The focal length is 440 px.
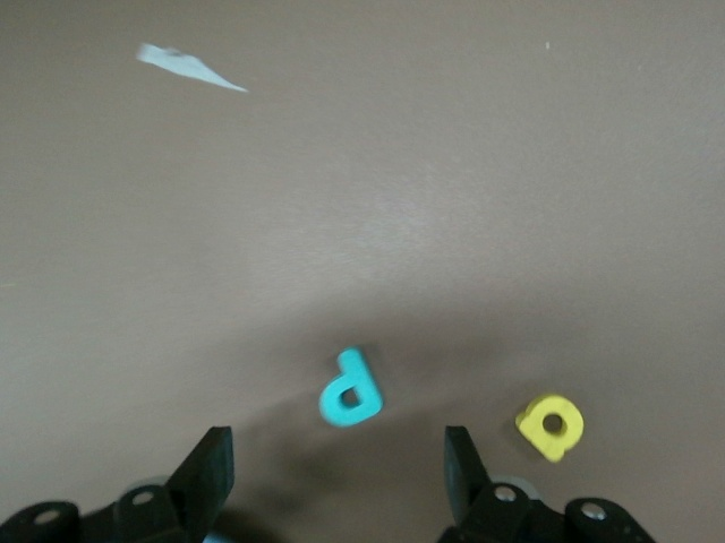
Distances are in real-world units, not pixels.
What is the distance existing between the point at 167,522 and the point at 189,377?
0.388ft

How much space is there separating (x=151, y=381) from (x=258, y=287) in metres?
0.068

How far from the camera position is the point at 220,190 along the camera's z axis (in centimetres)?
20.8

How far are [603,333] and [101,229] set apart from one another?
0.793ft

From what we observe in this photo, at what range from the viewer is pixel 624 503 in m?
0.200

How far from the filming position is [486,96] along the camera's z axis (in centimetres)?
20.5

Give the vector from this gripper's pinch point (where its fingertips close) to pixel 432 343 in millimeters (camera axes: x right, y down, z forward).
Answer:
(41, -31, 40)

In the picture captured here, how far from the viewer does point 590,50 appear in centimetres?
20.4

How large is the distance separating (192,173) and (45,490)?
0.545 feet

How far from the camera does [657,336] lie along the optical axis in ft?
0.660

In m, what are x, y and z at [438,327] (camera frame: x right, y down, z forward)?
(0.034, 0.024, 0.204)

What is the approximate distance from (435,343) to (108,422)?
0.524ft

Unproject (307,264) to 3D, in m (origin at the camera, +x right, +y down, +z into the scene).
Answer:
(-0.027, -0.006, 0.206)

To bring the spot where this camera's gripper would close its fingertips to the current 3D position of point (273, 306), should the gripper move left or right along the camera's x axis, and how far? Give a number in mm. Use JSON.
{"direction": "left", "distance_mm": 33}

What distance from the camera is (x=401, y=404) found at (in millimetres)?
204

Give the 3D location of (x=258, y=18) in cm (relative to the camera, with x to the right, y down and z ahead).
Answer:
(-5.1, -12.4, 20.8)

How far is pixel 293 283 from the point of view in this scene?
206mm

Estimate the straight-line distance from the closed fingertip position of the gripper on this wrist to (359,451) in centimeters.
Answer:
4.4

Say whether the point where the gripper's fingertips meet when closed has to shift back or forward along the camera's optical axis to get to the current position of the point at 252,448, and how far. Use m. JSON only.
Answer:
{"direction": "forward", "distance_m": 0.040}

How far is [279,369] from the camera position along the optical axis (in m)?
0.205

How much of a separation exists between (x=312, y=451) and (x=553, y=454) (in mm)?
109

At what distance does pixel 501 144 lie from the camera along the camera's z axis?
0.204m
